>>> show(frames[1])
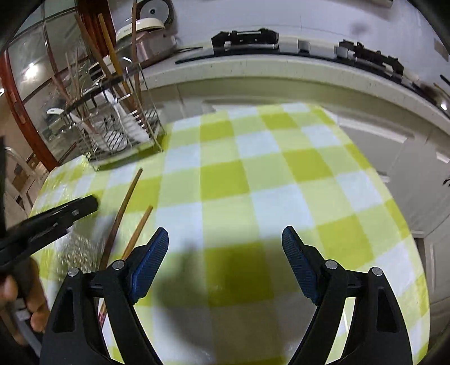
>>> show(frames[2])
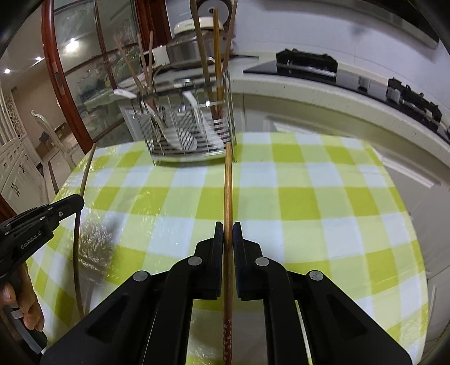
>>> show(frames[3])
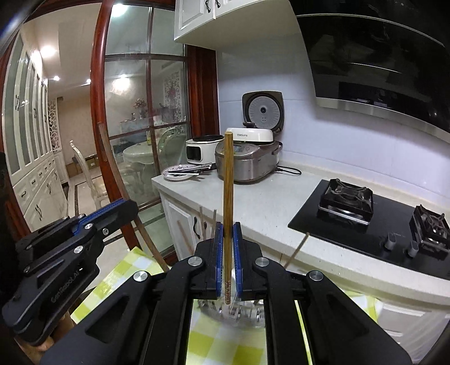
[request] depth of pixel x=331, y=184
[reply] roughly 62.3 cm
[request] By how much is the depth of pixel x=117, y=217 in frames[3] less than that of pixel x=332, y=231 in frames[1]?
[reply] 3.7 cm
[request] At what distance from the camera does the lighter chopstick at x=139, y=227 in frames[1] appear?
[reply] roughly 18.4 cm
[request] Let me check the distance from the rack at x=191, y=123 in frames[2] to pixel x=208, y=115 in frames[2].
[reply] roughly 2.9 cm
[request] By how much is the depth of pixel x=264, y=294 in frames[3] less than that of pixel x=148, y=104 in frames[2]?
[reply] 14.7 cm
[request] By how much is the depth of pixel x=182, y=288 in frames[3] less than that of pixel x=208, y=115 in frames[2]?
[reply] 18.6 cm
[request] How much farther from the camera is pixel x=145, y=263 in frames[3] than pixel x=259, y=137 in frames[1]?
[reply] 23.1 cm
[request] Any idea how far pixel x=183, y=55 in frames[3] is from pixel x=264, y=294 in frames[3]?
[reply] roughly 139.0 cm
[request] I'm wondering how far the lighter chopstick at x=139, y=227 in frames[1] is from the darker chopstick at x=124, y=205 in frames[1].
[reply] roughly 5.1 cm
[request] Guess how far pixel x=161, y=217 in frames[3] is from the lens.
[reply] roughly 124.3 cm
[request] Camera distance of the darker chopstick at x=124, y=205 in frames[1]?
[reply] roughly 20.9 cm
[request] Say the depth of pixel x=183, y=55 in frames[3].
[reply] roughly 97.2 cm
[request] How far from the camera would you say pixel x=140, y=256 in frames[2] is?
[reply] roughly 19.3 cm
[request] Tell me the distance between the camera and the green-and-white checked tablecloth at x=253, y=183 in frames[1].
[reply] roughly 20.3 cm
